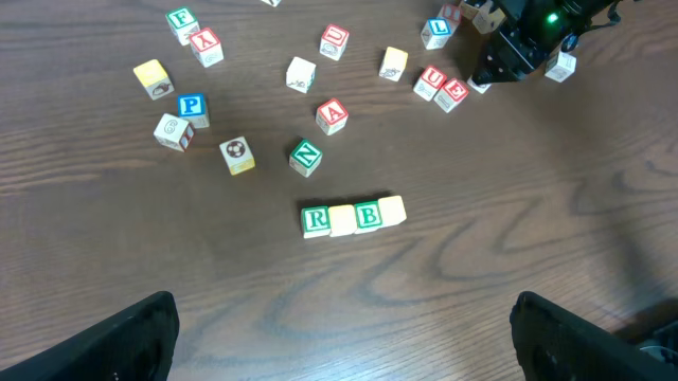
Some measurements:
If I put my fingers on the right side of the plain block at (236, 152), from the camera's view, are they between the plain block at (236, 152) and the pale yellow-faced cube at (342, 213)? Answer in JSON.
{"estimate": "yes"}

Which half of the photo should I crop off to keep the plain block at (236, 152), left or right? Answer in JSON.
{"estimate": "right"}

